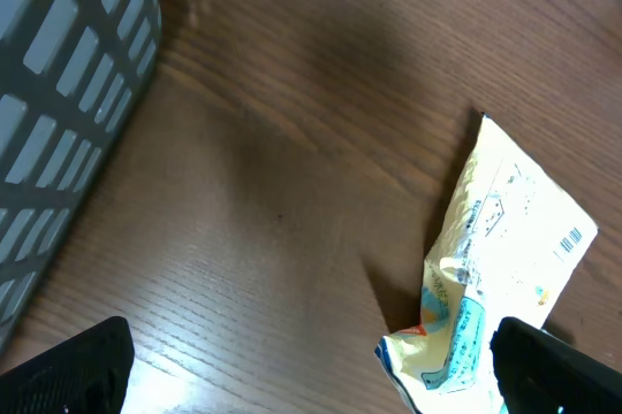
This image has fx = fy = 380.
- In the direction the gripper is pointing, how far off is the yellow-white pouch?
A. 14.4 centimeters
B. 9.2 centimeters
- A
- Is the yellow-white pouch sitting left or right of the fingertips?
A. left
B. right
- B
